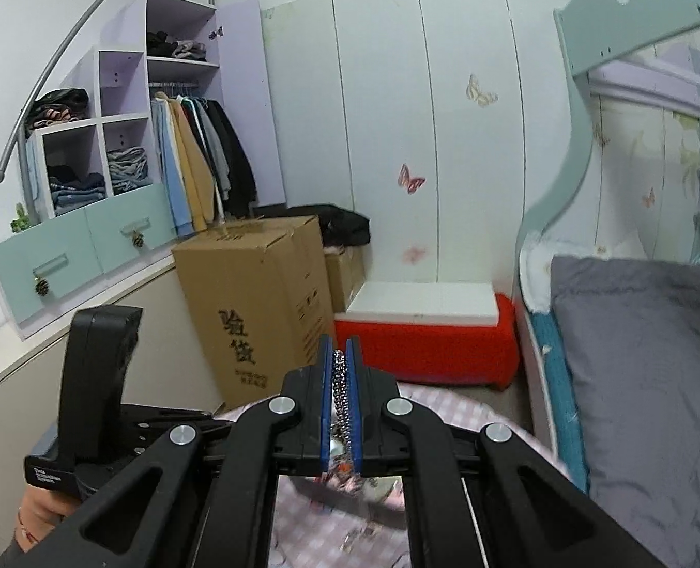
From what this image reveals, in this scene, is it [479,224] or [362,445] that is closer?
[362,445]

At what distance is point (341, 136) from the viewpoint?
132.8 centimetres

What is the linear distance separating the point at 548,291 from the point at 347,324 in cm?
83.1

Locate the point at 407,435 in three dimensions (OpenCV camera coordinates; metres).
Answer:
(0.014, 0.038, 0.073)

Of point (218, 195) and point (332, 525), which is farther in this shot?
point (218, 195)

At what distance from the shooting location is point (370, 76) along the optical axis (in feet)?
3.84

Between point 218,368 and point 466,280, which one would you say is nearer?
point 218,368

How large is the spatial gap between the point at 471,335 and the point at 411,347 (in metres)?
0.24

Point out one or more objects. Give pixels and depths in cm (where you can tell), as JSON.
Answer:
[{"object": "red bench", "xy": [430, 346], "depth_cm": 123.2}, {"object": "tall cardboard box", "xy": [255, 310], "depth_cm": 96.1}, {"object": "silver chain necklace", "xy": [341, 388]}, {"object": "grey blanket", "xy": [648, 367]}]

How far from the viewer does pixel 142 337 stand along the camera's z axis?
907 millimetres

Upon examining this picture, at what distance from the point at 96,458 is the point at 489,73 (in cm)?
149.4

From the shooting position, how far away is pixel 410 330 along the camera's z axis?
123.4cm

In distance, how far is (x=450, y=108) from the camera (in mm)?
1141

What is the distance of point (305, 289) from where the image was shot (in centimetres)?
103.2

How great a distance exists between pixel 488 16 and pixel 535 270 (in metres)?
1.11

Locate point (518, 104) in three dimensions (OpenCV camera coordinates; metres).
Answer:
(0.714, -0.731, 1.038)

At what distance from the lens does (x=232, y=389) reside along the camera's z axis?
3.933 ft

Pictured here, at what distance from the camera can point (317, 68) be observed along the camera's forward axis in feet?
3.97
